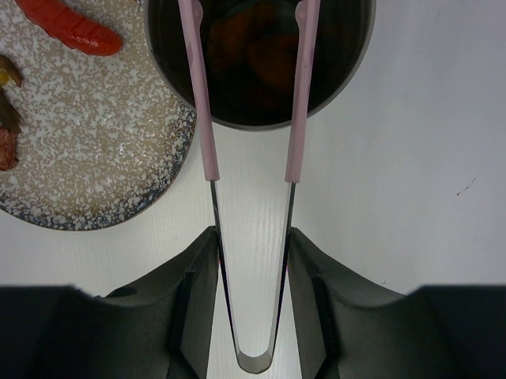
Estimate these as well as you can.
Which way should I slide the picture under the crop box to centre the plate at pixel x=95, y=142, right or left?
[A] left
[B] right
[B] right
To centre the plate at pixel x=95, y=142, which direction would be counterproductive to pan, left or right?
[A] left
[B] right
[B] right
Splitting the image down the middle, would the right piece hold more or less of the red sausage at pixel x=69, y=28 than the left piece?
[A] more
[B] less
[B] less
